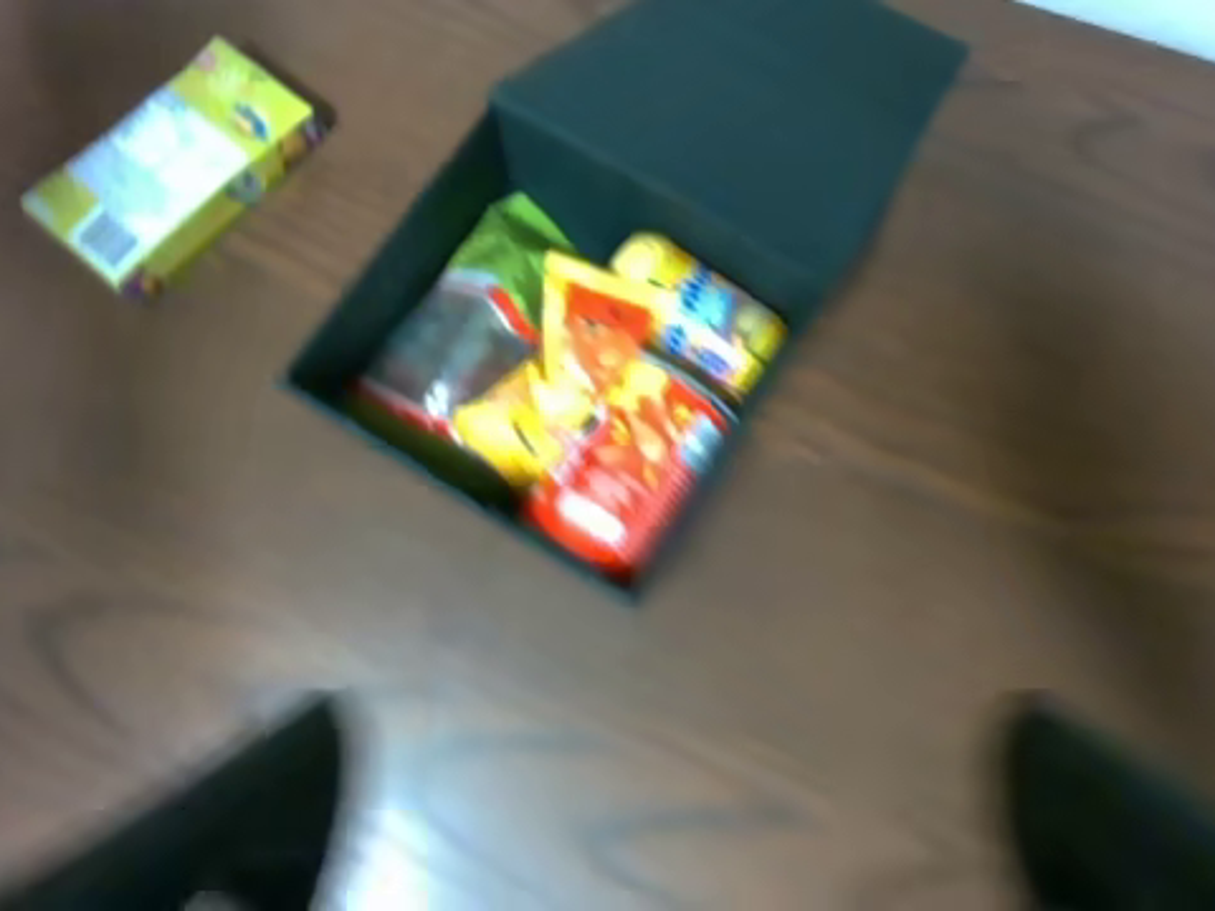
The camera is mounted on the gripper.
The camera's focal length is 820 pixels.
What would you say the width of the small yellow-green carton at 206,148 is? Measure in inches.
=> Probably around 3.0 inches.
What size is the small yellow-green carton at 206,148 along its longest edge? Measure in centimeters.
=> 15.2 centimeters or so.
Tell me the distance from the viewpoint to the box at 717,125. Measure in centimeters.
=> It's 45.4 centimeters away.
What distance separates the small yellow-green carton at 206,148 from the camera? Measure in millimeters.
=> About 457 millimeters.
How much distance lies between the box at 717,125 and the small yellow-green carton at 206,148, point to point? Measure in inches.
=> About 11.3 inches apart.
